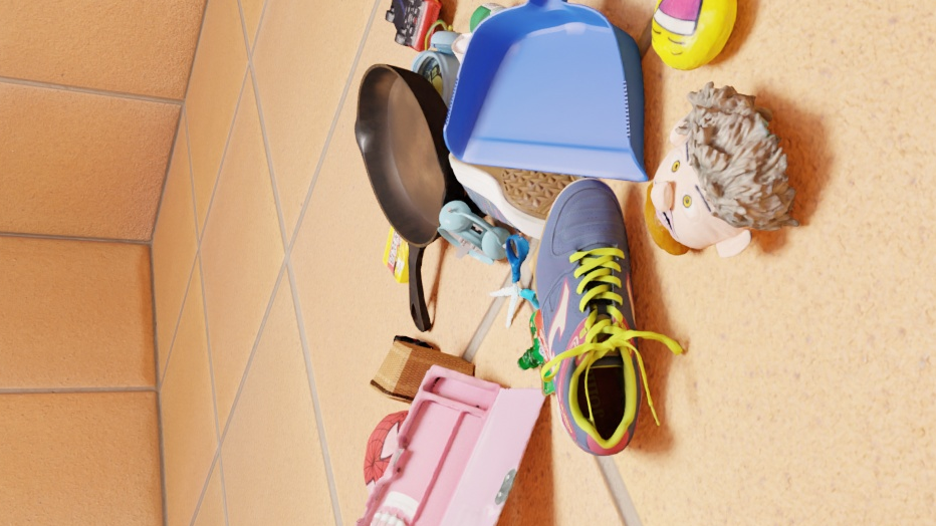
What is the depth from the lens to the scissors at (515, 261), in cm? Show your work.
Opposite edges: (519, 234), (508, 328)
Actual size across the view ≈ 10.1 cm
Size in the image = √((519 - 508)² + (328 - 234)²) = 95 px
Focal length ≈ 920 px
Distance = focal length × actual size / size in the image = 920 × 10.1 / 95 = 97.8 cm
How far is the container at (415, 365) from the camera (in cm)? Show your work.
Opposite edges: (392, 343), (474, 375)
Actual size across the view ≈ 10.3 cm
Size in the image = √((474 - 392)² + (375 - 343)²) = 88 px
Distance = focal length × actual size / size in the image = 920 × 10.3 / 88 = 107.7 cm
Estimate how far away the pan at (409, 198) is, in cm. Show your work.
Opposite edges: (372, 66), (428, 331)
Actual size across the view ≈ 33.9 cm
Size in the image = √((428 - 372)² + (331 - 66)²) = 271 px
Distance = focal length × actual size / size in the image = 920 × 33.9 / 271 = 115.1 cm
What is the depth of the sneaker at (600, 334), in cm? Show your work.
Opposite edges: (559, 193), (658, 422)
Actual size across the view ≈ 21.4 cm
Size in the image = √((658 - 559)² + (422 - 193)²) = 249 px
Distance = focal length × actual size / size in the image = 920 × 21.4 / 249 = 79.1 cm
